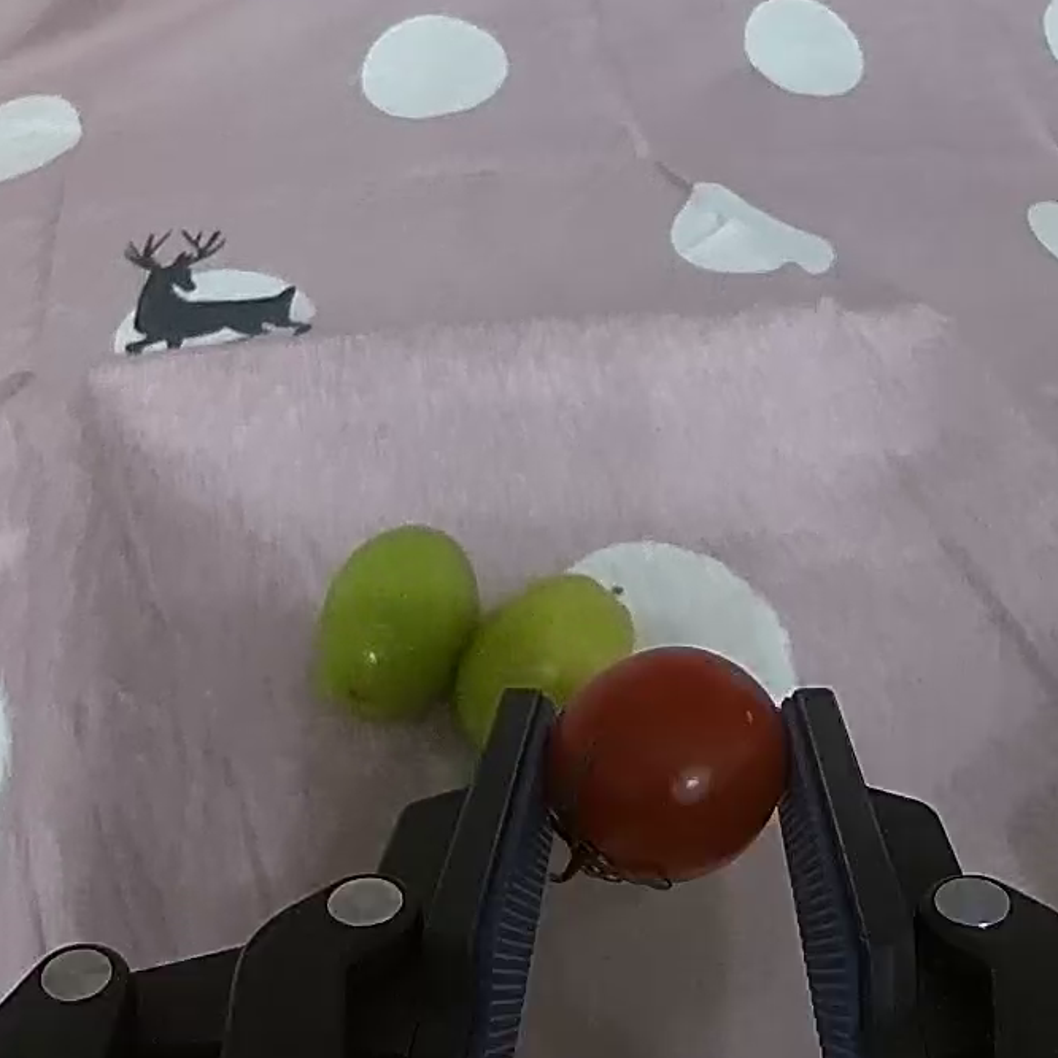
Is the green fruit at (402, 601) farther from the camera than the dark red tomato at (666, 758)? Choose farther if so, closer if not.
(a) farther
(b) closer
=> a
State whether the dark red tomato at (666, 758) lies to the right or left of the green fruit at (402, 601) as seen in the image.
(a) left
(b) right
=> b
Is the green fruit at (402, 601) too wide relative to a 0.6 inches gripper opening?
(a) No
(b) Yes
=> b
